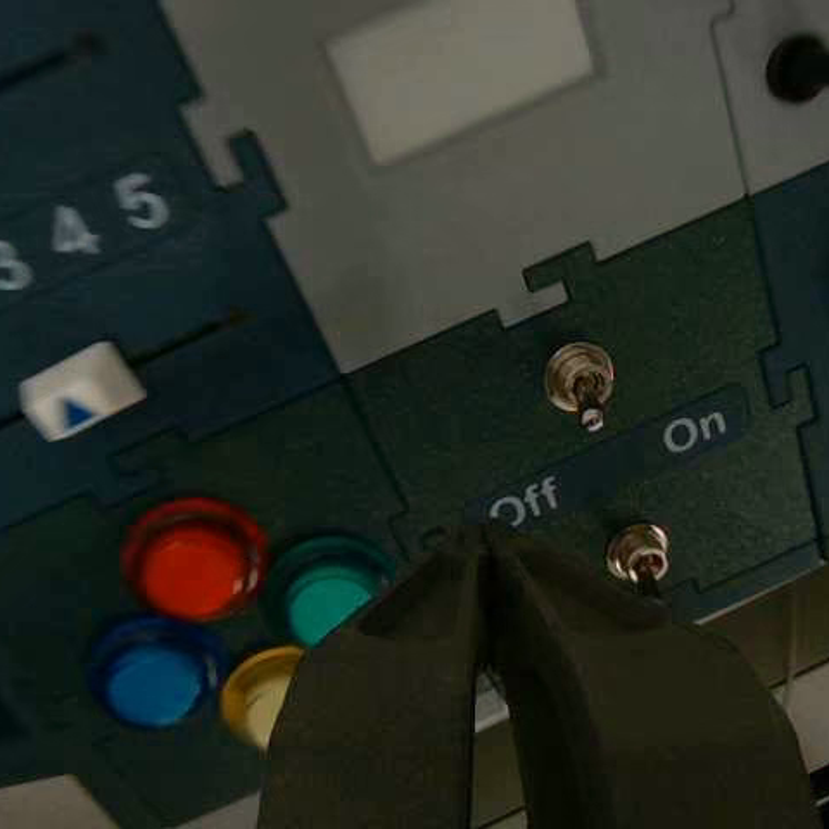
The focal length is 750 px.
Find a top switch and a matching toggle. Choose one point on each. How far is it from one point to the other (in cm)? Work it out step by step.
Top switch: at (577, 382), depth ≈ 17.0 cm
Matching toggle: at (639, 553), depth ≈ 19.0 cm
Difference across the image ≈ 4.7 cm
Depth difference = 19.0 − 17.0 = 2.0 cm
Straight-line distance = √(difference across the image² + depth difference²) = √(4.7² + 2.0²) = 5.1 cm
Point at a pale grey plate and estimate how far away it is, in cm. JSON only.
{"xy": [460, 66], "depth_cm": 14.7}
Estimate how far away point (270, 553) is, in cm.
17.9
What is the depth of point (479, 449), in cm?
17.8
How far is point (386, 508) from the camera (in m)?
0.18
